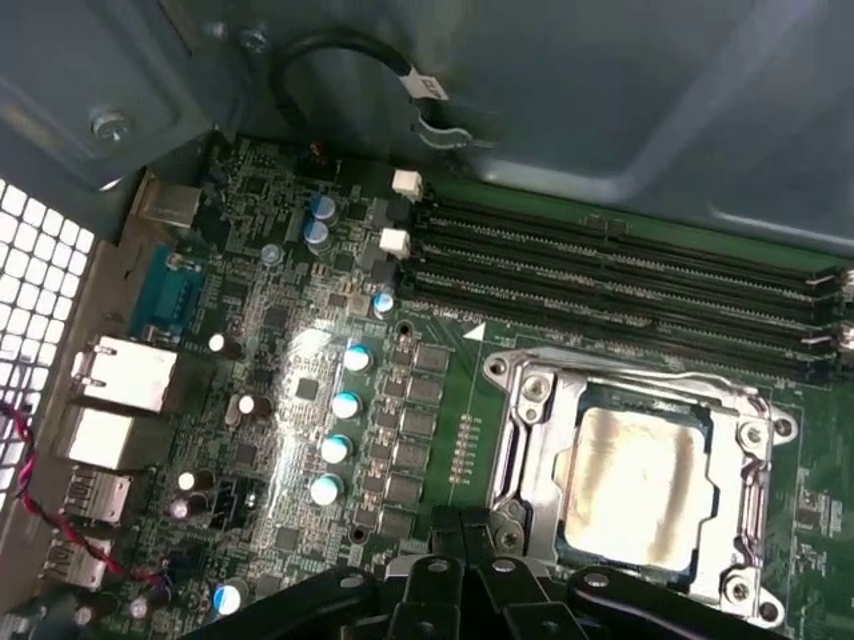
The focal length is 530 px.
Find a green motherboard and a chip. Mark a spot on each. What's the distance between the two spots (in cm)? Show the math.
Green motherboard: pixel (298, 306), depth ~ 17.6 cm
Chip: pixel (416, 423), depth ~ 16.6 cm
Gap across the image ~ 5.4 cm
Depth gap = 17.6 - 16.6 = 1.0 cm
Distance = sqrt(gap across the image**2 + depth gap**2) = sqrt(5.4**2 + 1.0**2) = 5.5 cm
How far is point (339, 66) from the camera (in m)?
0.141
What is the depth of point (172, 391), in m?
0.147
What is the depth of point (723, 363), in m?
0.172
